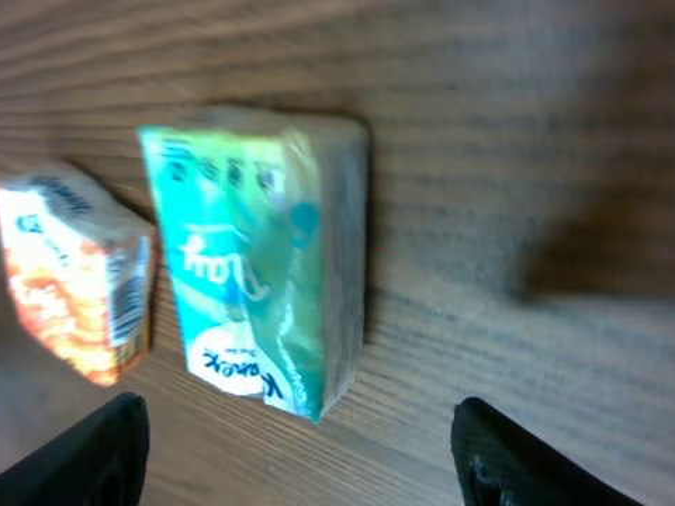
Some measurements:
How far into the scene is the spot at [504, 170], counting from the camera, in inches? 3.9
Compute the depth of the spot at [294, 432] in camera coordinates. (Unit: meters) 0.174
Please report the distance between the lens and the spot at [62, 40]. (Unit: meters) 0.139
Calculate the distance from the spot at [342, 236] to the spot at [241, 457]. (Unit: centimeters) 14.3
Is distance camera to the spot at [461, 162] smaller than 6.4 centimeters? no
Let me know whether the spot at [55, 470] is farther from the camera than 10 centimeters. no
